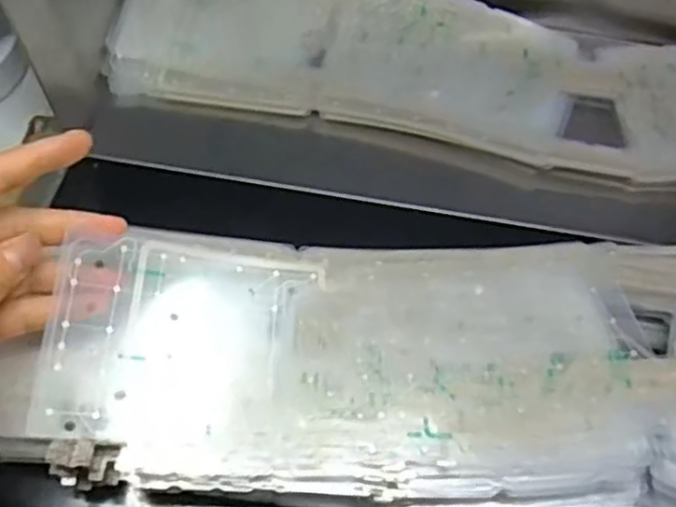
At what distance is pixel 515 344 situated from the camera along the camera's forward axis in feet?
1.133

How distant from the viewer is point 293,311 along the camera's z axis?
34.9 cm

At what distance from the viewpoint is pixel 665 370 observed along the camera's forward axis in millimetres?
339

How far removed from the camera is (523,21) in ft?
1.562

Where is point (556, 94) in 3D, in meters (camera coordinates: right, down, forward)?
(0.142, -0.103, 0.459)

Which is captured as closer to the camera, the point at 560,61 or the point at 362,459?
the point at 362,459

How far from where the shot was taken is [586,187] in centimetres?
42.8

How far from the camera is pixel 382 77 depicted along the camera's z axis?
0.457m

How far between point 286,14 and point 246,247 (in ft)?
0.621

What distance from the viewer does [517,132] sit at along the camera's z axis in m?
0.436

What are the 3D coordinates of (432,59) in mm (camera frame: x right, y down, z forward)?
(62, -127, 465)

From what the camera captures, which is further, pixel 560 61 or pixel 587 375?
pixel 560 61

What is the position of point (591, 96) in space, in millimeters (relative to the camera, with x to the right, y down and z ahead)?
(165, -102, 459)

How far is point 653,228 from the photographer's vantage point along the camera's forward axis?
41.3 cm

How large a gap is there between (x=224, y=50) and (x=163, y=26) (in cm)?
4.1

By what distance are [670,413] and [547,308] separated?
0.073 meters

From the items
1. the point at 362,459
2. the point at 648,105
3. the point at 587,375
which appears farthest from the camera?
the point at 648,105

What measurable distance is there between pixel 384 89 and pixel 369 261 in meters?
0.138

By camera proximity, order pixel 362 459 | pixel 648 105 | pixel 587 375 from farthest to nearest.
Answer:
pixel 648 105 > pixel 587 375 > pixel 362 459

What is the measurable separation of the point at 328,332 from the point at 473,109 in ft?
0.618

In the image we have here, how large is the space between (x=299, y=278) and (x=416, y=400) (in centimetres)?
8.4

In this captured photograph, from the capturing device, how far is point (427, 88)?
455 millimetres
